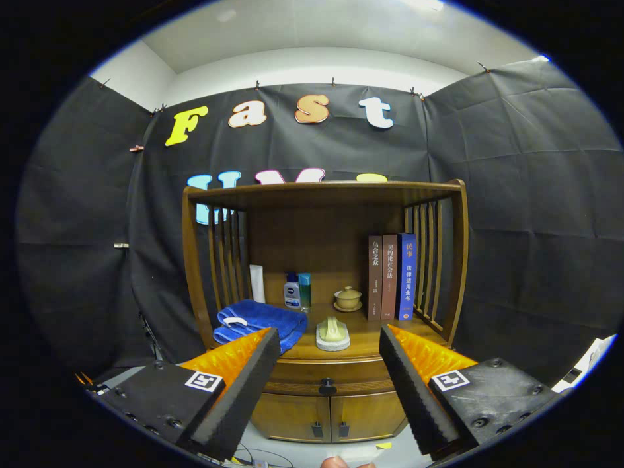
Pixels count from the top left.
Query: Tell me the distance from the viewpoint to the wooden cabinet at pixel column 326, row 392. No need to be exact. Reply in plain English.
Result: Maybe 0.33 meters.
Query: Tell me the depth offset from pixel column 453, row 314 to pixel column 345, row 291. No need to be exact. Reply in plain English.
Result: Approximately 0.30 meters.
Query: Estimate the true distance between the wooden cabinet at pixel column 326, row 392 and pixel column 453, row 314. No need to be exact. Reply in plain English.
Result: ~0.33 meters
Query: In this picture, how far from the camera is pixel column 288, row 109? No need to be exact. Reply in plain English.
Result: That's 1.12 meters.
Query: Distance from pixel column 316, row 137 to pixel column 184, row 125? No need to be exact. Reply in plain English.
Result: Around 0.92 meters, point to point.
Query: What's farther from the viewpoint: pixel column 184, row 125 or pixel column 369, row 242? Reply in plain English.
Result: Pixel column 184, row 125 is the farther one.
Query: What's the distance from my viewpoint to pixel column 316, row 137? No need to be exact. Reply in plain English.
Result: Somewhere near 1.10 meters.
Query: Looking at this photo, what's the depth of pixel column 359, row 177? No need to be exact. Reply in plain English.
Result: I'd estimate 1.09 meters.
